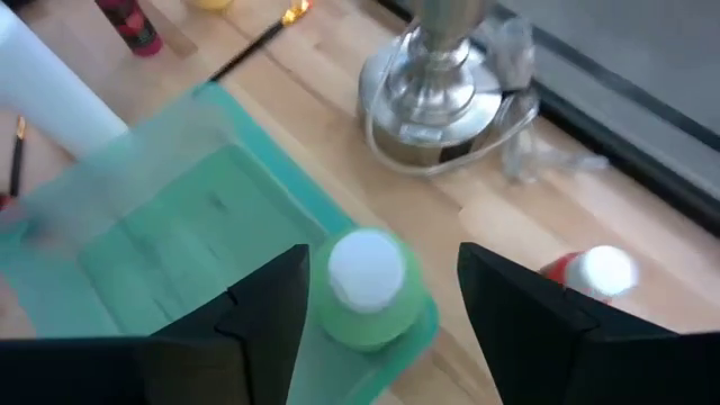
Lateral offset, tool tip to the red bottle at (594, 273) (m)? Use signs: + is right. 0.114
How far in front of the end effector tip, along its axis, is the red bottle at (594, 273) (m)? 0.068
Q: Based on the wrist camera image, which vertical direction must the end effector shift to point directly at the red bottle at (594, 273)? down
